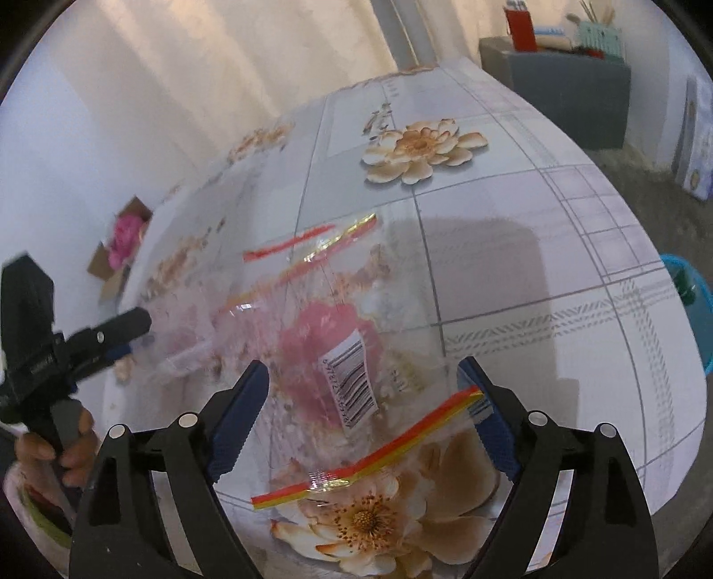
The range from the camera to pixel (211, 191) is 14.4 inches.
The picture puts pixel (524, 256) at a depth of 5.1 inches.
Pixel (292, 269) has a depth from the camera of 7.7 inches.
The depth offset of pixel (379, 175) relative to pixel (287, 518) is 4.1 inches.
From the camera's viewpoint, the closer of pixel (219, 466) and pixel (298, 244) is pixel (219, 466).
